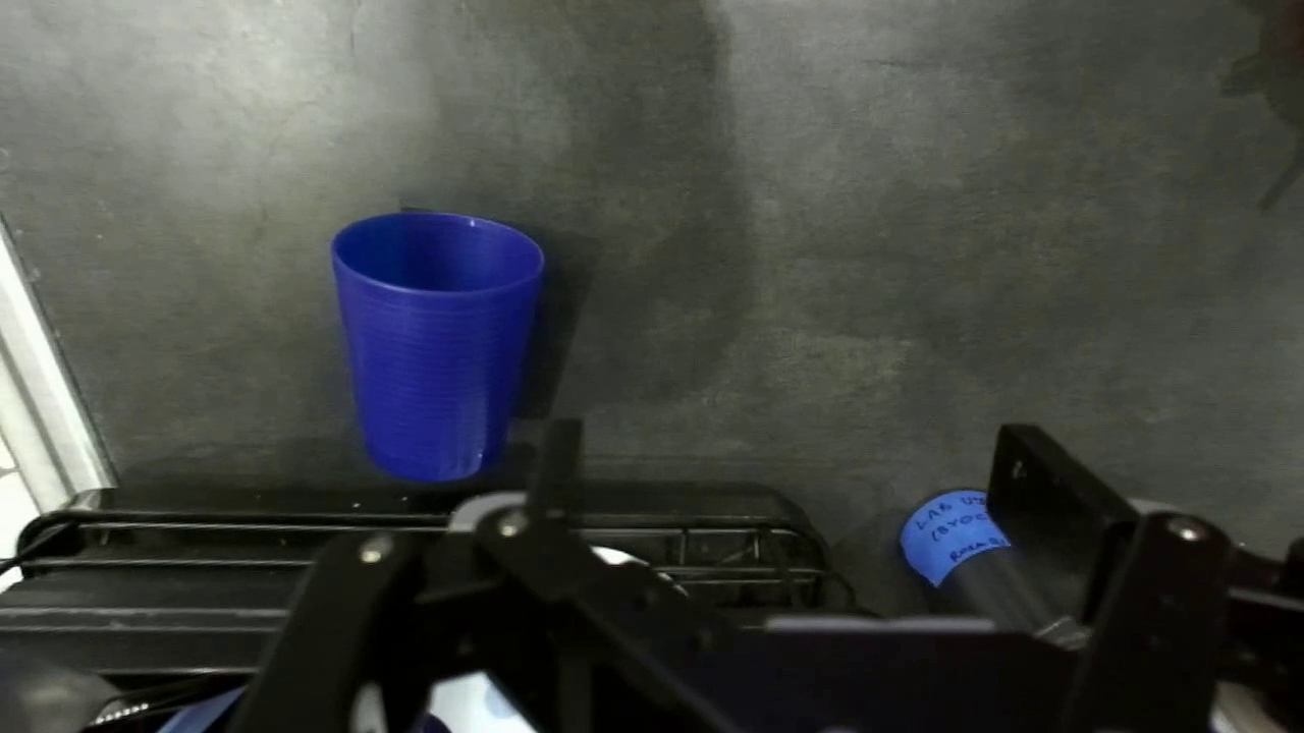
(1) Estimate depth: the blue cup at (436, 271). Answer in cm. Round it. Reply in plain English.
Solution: Roughly 33 cm from the viewpoint.
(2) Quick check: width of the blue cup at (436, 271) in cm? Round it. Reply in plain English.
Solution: The blue cup at (436, 271): about 7 cm.
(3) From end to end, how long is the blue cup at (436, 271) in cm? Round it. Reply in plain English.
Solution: Maybe 11 cm.
